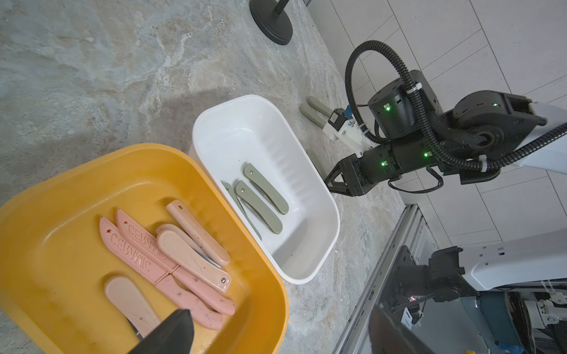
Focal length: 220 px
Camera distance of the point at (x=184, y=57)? approx. 34.6 cm
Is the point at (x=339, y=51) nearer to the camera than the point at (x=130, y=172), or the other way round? the point at (x=130, y=172)
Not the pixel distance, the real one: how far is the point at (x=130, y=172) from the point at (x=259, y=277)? approx. 17.8 cm
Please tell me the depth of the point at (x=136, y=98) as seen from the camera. approx. 28.2 cm
